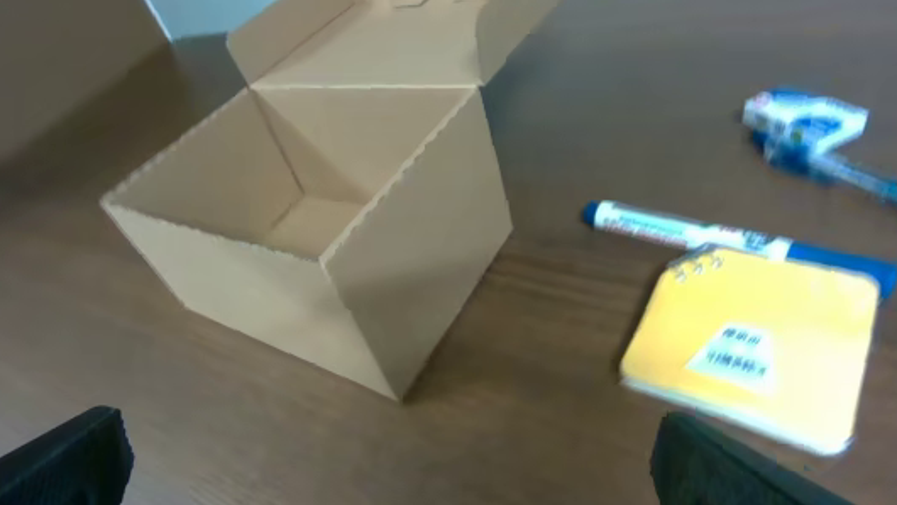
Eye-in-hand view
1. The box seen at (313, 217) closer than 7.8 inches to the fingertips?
No
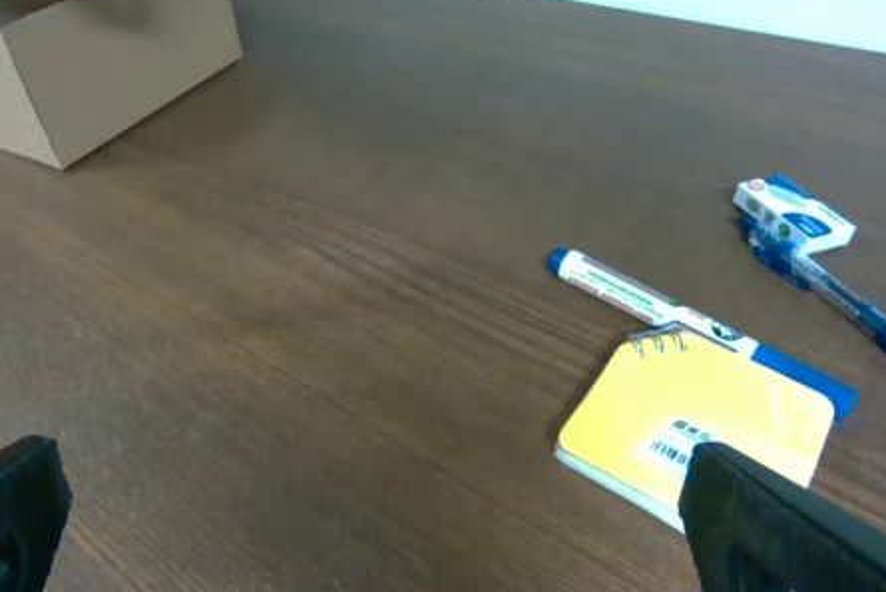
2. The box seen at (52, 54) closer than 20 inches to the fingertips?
Yes
